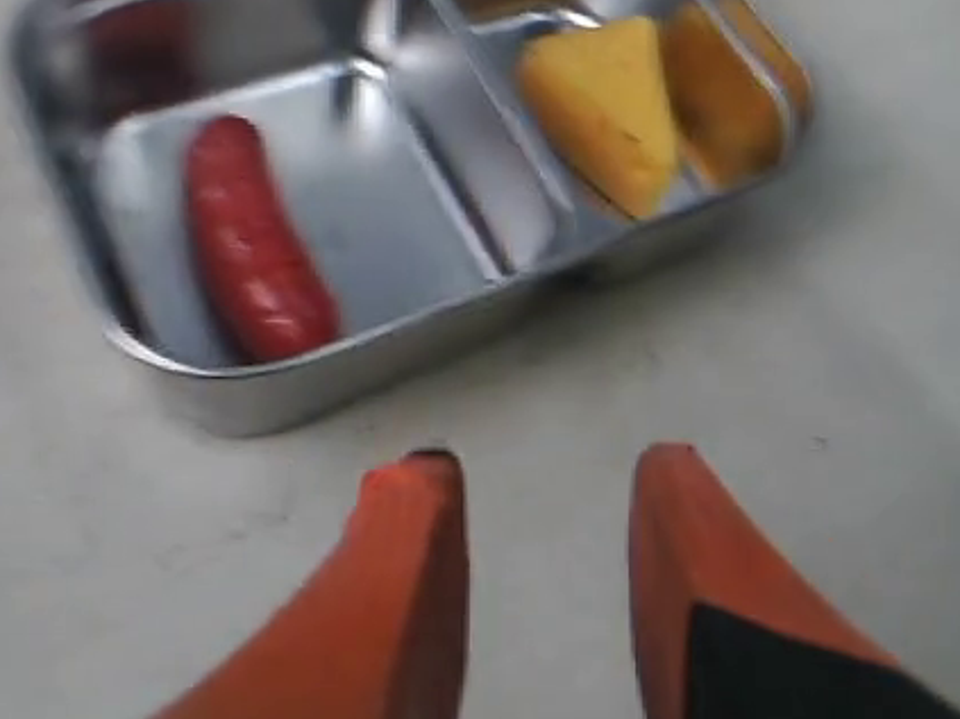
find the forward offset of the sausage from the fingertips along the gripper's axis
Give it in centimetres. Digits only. 18.7
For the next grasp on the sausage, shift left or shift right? left
